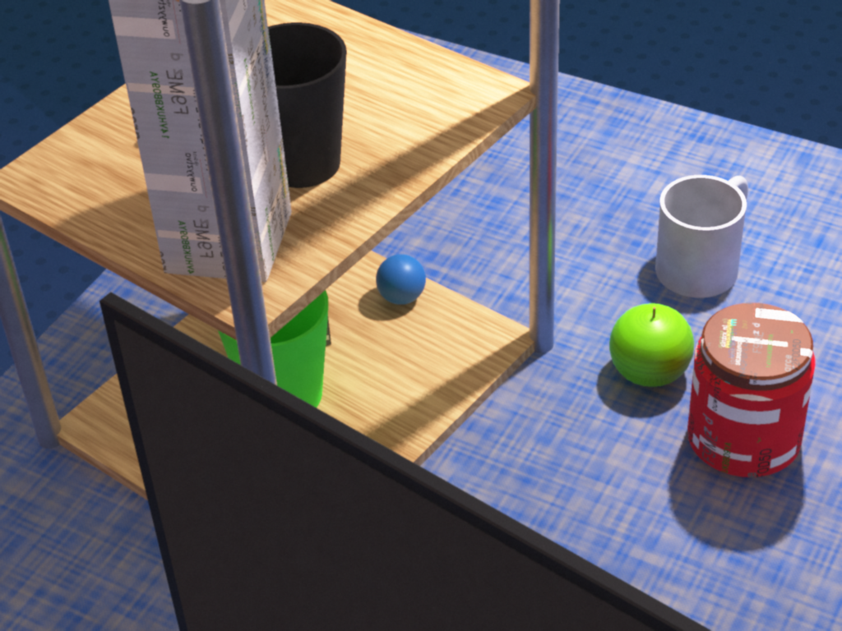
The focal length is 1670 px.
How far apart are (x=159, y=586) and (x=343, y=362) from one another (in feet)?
0.827

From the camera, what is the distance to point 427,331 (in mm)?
1401

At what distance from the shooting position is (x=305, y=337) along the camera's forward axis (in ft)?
4.134

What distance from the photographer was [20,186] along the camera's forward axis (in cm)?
116.1

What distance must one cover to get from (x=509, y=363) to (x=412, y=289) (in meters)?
0.105

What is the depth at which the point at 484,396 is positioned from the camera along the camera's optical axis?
1.352 metres

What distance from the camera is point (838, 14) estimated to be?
126.02 inches

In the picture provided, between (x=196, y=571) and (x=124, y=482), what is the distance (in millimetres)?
385

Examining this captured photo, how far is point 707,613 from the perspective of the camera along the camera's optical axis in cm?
119.6

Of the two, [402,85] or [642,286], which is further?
[642,286]

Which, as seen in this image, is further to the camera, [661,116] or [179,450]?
[661,116]

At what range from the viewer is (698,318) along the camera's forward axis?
1.415m

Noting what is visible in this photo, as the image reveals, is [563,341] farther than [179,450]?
Yes

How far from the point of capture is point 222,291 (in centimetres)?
107.4

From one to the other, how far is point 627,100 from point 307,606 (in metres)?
0.892

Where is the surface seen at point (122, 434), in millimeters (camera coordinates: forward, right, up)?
(1331, -238, -95)

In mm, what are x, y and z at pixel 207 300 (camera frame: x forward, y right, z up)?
(1069, -137, 10)
